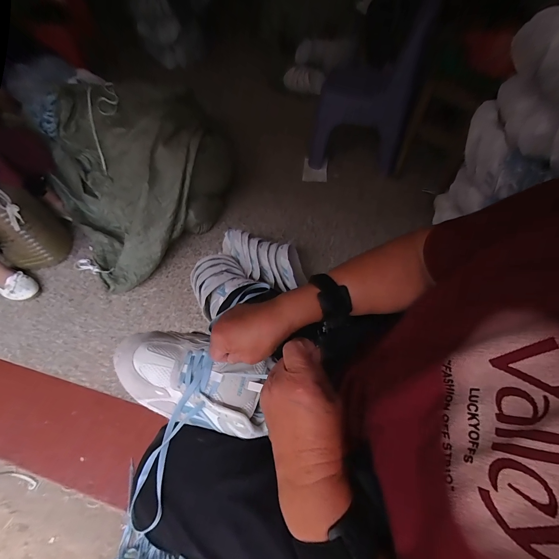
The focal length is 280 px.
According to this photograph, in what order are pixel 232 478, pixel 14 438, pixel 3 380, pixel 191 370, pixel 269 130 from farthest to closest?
pixel 269 130 > pixel 3 380 > pixel 14 438 > pixel 191 370 > pixel 232 478

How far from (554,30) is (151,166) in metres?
1.093

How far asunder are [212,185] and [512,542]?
3.888 feet

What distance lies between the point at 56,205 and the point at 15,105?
912 mm

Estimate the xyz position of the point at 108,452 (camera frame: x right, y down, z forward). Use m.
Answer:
(-0.440, 0.446, 0.728)

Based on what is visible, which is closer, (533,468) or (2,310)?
(533,468)

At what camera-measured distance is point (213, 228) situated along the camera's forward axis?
1154 mm

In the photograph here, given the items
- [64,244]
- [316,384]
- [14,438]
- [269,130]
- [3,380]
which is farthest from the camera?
[269,130]

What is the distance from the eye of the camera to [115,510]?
0.672 metres

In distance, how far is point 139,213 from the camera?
97.4 cm

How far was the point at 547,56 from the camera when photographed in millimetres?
557

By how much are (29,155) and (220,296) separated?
0.870 meters

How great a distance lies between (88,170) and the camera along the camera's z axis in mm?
1044

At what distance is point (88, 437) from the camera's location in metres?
0.746

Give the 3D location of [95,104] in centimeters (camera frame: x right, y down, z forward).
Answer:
(-68.6, -65.2, 105.3)

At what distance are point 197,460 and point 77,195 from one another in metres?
1.141

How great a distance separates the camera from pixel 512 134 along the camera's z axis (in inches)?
27.82

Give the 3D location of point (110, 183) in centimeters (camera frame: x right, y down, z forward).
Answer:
(-60.7, -34.6, 101.8)

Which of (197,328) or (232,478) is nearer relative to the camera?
(232,478)

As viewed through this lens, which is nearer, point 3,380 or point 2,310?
point 3,380

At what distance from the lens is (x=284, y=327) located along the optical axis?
12.63 inches

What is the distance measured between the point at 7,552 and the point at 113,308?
0.617 meters

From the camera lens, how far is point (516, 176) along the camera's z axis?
74.3 cm
